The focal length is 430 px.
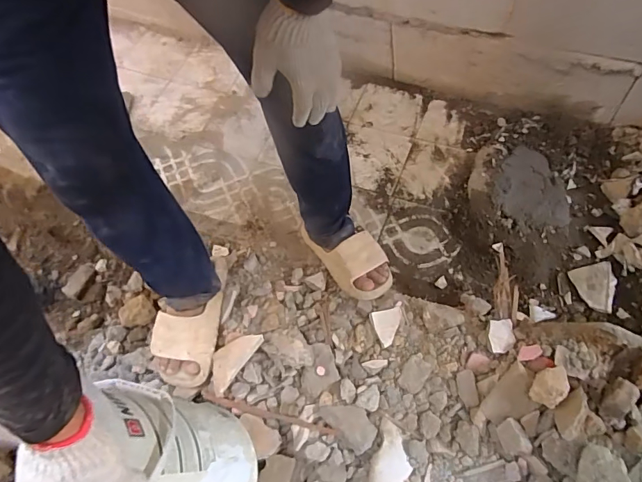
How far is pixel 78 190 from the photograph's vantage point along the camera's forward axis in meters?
0.581

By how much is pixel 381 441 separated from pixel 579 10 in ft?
3.080

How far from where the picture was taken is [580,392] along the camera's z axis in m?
0.622

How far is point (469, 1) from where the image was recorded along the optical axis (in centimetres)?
91.9

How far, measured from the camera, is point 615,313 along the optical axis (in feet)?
2.599

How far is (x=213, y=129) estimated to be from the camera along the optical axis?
123.8 centimetres

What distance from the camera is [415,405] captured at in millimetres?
759

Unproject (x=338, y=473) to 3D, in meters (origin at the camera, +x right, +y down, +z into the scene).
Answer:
(0.035, 0.408, 0.740)

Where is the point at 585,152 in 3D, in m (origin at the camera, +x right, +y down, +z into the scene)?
(0.651, -0.218, 0.971)

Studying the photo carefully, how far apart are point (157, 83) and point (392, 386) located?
1.106 meters

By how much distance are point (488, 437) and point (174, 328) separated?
621mm

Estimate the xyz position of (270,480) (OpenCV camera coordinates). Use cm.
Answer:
(-8.5, 42.7, 77.1)

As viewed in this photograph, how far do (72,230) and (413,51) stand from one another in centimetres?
98.7

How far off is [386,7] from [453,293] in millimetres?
678

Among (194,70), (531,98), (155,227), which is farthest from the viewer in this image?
(194,70)

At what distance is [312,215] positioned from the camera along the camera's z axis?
2.933ft

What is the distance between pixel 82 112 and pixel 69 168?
2.68 inches

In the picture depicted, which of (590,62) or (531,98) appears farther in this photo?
(531,98)

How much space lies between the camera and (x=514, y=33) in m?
0.910

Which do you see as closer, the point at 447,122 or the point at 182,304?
the point at 182,304

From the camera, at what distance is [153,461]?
579 mm

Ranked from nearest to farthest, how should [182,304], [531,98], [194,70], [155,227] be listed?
[155,227], [182,304], [531,98], [194,70]

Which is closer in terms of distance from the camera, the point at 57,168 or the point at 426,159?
the point at 57,168
